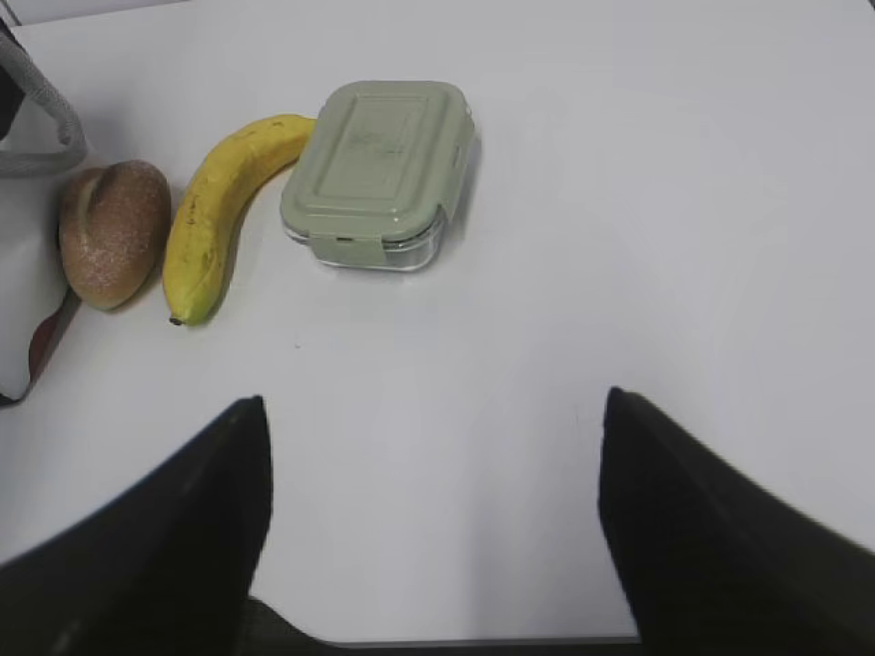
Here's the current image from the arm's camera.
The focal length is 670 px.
Prompt: the spot where the banana at (250, 156) is: what camera-relative move (left/right, up/down, forward/back) gets the bread at (114, 226) there?
1) 2.8 inches right, then 2.2 inches up, then 2.2 inches forward 2) 2.8 inches right, then 2.2 inches down, then 2.2 inches forward 3) 2.8 inches left, then 2.2 inches up, then 2.2 inches forward 4) 2.8 inches left, then 2.2 inches down, then 2.2 inches forward
Response: 1

Prompt: Is the direct distance between the green-lidded lunch box at (375, 183) and the gripper's fingertips over 5 inches?
1) Yes 2) No
Response: 1

Prompt: Given that the grey strap handle at (17, 164) won't move, must the banana at (250, 156) go left or right to reach it?
1) left 2) right
Response: 1

